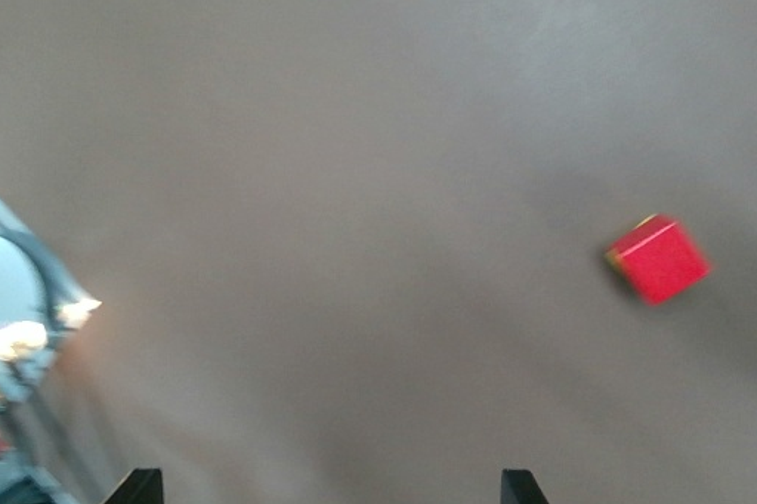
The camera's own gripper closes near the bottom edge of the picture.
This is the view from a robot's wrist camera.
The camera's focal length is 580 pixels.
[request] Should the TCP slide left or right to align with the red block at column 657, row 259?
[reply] From what I can see, right.
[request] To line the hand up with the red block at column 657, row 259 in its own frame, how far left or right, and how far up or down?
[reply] Shift 0.255 meters right and 0.039 meters up.
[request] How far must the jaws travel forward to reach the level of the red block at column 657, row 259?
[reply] Close to 0.328 meters.
